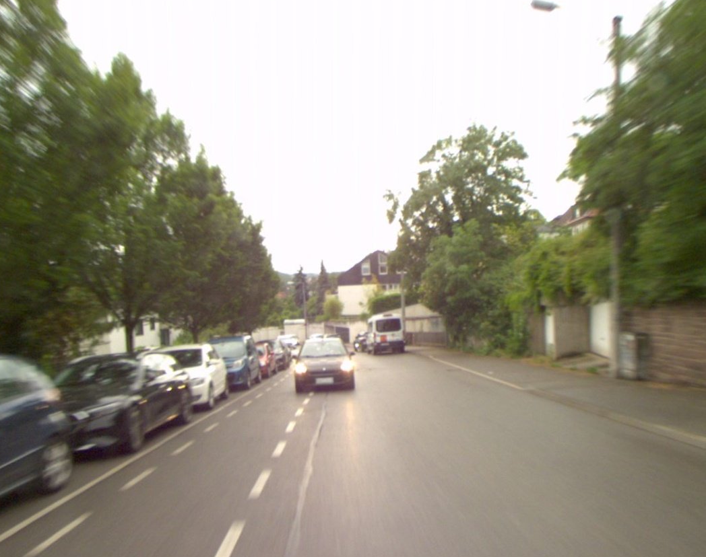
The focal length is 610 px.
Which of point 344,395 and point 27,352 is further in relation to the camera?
point 27,352

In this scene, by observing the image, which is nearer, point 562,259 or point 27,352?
point 27,352

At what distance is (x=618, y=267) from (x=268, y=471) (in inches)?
428

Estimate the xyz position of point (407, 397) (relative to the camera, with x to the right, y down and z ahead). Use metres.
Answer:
(1.24, 2.84, 14.30)

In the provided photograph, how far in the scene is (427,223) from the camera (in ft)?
116

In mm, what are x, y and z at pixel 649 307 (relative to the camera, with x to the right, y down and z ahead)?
(6329, 663, 13591)

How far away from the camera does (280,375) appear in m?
26.1

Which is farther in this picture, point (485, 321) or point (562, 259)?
point (485, 321)

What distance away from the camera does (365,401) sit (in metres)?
13.8

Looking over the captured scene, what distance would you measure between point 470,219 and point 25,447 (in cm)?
2735

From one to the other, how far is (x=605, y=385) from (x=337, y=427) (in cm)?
684

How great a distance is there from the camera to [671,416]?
374 inches

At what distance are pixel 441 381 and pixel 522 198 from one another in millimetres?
20071

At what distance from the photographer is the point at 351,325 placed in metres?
72.0

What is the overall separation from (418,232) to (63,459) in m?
31.2

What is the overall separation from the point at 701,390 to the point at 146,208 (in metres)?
12.4

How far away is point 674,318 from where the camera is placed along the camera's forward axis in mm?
13185

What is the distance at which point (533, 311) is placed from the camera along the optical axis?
2560cm

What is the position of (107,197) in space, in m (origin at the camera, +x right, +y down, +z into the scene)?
(-4.28, -1.38, 10.57)

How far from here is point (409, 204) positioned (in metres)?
36.0

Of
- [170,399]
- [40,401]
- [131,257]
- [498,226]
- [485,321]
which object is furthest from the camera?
[498,226]

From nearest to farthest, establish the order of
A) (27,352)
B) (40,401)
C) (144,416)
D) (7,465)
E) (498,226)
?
(7,465)
(40,401)
(144,416)
(27,352)
(498,226)

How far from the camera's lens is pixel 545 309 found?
2554 centimetres
